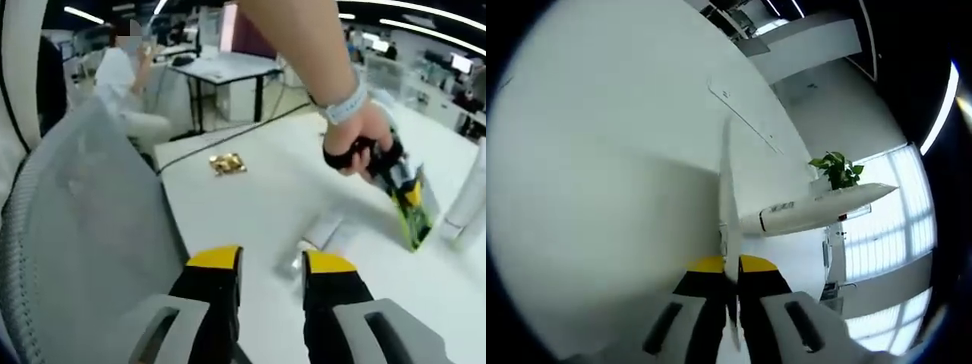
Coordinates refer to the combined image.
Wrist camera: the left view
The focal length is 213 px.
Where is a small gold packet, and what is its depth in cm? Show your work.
Location: (228, 163)
Endpoints: (211, 165), (242, 161)
Size in pixels = sqrt((242 - 211)^2 + (165 - 161)^2) = 31 px
Actual size: about 6.2 cm
Distance = focal length * actual size / size in pixels = 213 * 6.2 / 31 = 42.6 cm
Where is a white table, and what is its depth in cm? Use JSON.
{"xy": [266, 192], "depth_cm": 35.5}
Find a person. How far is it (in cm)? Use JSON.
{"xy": [122, 72], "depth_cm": 97.2}
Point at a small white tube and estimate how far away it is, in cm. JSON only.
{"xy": [320, 237], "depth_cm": 24.8}
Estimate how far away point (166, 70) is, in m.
1.450
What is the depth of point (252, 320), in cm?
17.3
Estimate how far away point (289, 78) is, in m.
3.538
